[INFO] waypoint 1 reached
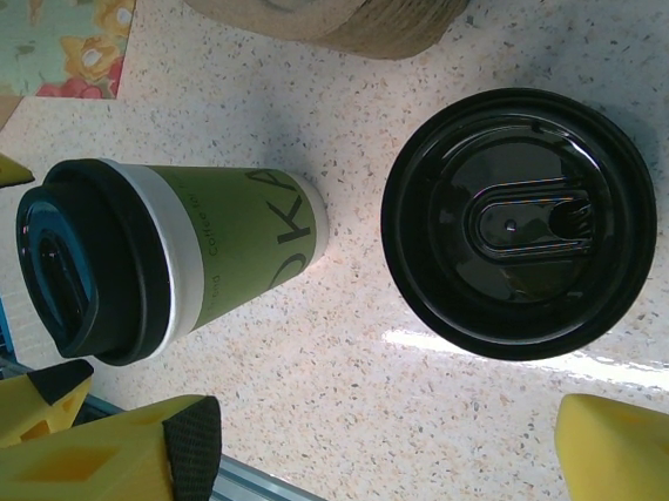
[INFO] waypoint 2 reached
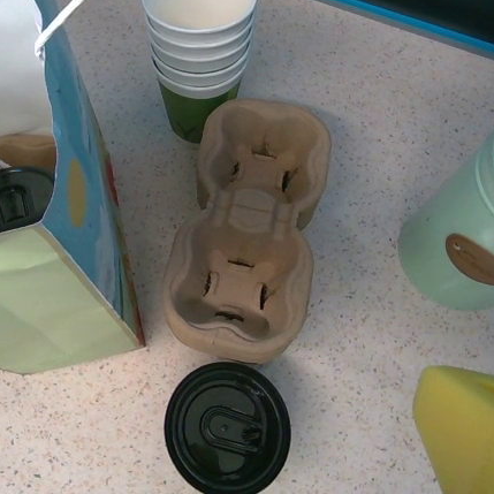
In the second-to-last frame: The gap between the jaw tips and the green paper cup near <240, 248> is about 0.14 meters.
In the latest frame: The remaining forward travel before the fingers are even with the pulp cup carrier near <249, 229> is 0.24 meters.
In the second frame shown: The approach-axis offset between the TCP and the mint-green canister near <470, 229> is 0.22 meters.
